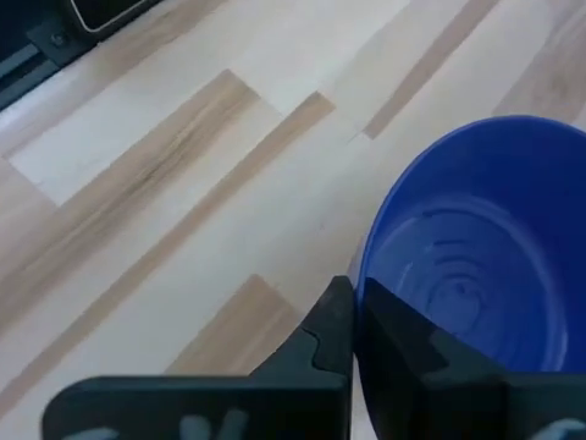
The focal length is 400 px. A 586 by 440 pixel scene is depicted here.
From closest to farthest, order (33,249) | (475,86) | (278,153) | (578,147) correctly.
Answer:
(578,147)
(33,249)
(278,153)
(475,86)

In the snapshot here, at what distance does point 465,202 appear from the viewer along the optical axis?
0.468ft

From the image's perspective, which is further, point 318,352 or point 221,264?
point 221,264

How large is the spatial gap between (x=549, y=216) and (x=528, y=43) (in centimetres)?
17.4

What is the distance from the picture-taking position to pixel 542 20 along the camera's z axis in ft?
0.86

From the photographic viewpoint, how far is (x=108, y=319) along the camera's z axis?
166mm

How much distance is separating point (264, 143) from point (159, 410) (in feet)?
0.57

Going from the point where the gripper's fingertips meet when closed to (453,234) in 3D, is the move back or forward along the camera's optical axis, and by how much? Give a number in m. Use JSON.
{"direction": "forward", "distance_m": 0.034}

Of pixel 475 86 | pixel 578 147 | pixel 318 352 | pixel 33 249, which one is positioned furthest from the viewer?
pixel 475 86

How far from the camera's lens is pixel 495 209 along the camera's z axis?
0.14 m

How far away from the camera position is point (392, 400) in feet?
0.23

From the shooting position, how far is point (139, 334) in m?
0.17

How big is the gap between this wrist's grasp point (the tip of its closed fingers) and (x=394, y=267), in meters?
0.03

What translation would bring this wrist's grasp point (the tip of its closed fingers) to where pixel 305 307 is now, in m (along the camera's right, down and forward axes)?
(-0.011, 0.021, 0.074)

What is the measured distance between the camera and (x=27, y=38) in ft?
0.65

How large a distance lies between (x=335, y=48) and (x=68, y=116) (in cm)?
14.3

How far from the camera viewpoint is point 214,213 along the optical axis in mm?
186

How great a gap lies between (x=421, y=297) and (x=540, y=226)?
0.05 metres

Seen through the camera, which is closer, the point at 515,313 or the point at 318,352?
the point at 318,352

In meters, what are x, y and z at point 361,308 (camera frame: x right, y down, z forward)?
(0.015, 0.020, 0.087)

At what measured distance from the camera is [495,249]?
144mm

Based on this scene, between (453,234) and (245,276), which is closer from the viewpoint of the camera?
(453,234)

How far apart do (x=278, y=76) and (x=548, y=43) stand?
0.19m

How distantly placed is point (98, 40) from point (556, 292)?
23.7 cm

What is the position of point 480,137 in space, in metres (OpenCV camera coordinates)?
(0.061, -0.027, 0.125)

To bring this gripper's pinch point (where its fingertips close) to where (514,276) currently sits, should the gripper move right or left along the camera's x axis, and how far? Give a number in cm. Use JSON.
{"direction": "right", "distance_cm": 6.6}

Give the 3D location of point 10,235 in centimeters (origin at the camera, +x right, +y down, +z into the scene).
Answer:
(-11.6, 0.6, 16.9)
